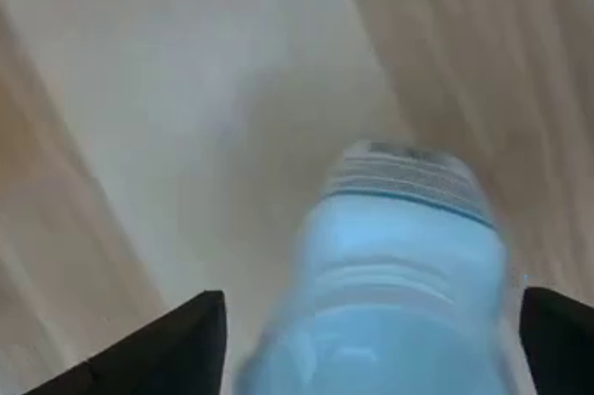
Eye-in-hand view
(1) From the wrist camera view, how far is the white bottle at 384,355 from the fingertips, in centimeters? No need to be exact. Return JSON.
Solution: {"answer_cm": 4}
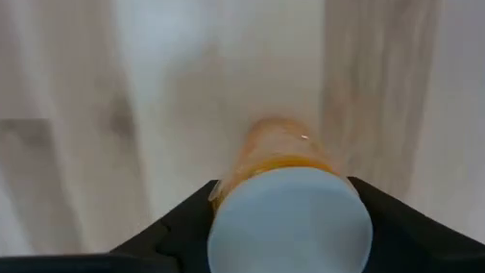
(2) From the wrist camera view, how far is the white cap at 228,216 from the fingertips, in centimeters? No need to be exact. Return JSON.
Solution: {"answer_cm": 4}
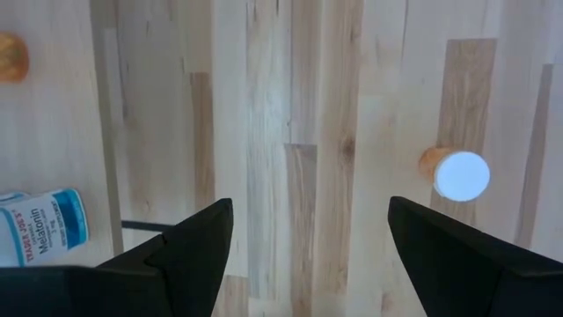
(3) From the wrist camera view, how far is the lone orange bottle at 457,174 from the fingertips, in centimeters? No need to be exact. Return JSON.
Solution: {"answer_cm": 19}
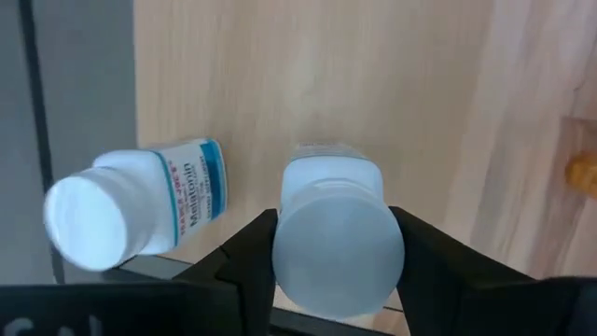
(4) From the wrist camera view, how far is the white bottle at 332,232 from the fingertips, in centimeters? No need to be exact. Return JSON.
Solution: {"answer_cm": 3}
